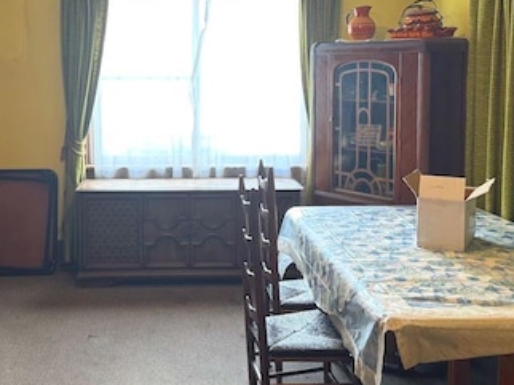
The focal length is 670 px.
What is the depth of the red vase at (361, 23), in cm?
410.2
